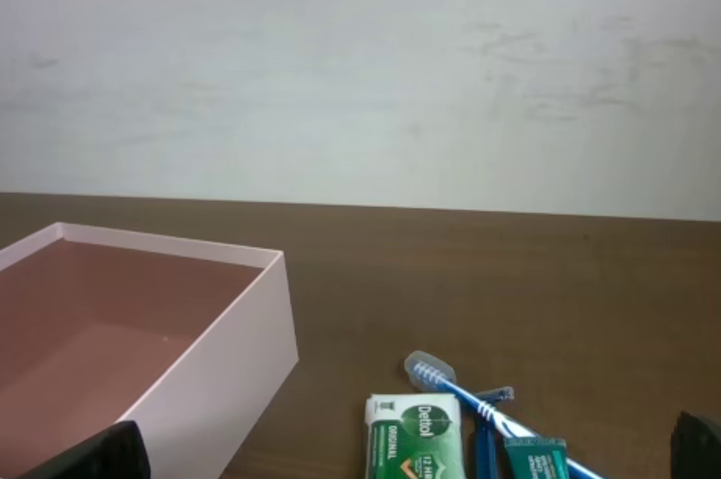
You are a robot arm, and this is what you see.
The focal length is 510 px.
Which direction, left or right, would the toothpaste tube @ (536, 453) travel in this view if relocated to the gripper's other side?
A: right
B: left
B
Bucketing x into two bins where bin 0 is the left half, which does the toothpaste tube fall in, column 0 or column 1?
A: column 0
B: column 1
B
